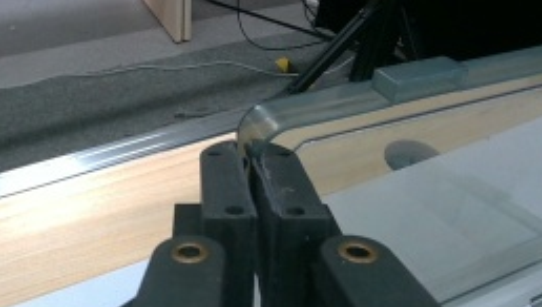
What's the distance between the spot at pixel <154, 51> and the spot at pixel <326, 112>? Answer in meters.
Roughly 1.63m
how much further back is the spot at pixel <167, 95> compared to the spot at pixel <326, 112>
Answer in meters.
Roughly 1.34m
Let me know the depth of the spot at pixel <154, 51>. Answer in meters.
Roughly 1.64m
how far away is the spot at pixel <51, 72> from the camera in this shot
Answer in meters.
Roughly 1.47m
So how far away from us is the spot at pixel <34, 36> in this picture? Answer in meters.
Roughly 1.61m
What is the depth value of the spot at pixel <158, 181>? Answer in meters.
Roughly 0.33m
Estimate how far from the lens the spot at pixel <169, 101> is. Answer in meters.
Roughly 1.43m
